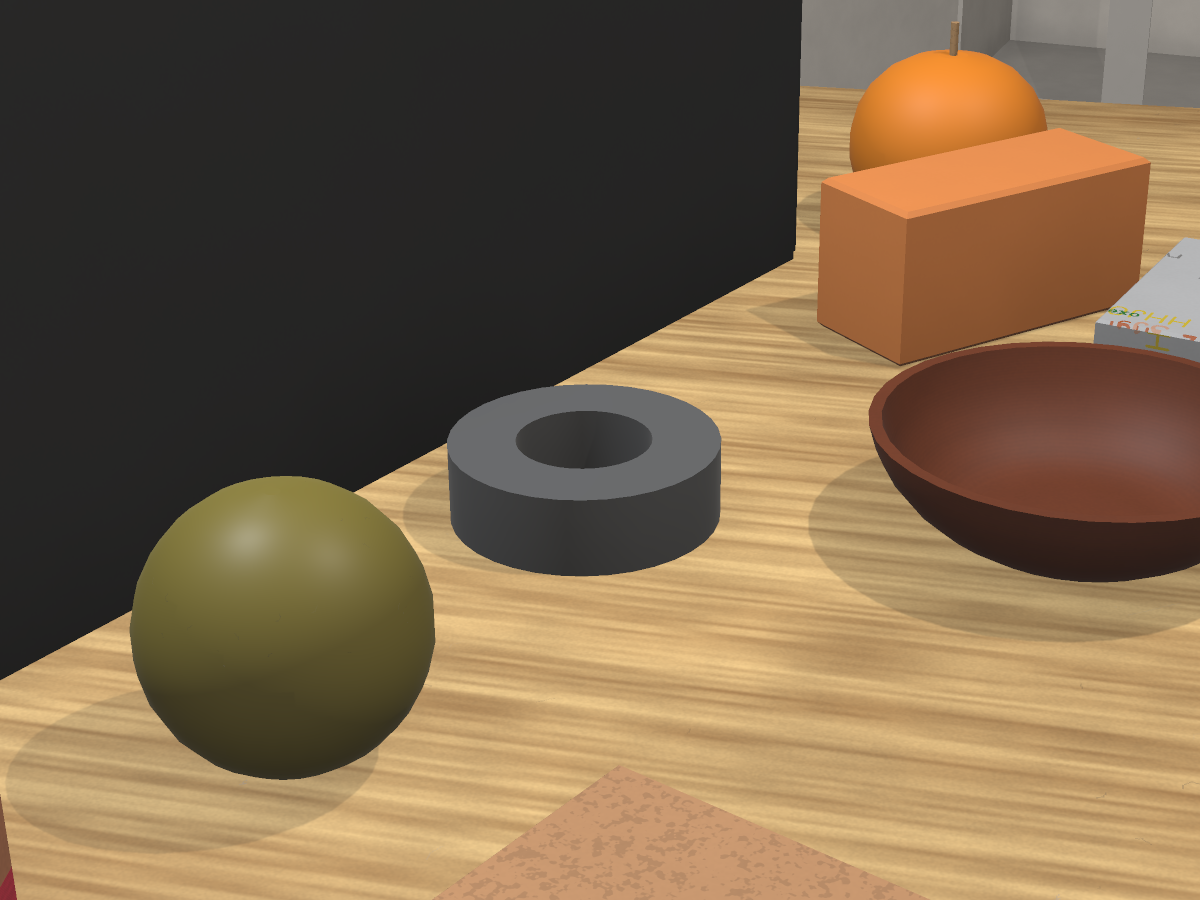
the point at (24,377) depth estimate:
43 centimeters
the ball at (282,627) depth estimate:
37 centimeters
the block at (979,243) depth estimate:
58 centimeters
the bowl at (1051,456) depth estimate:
52 centimeters
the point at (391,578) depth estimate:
39 centimeters
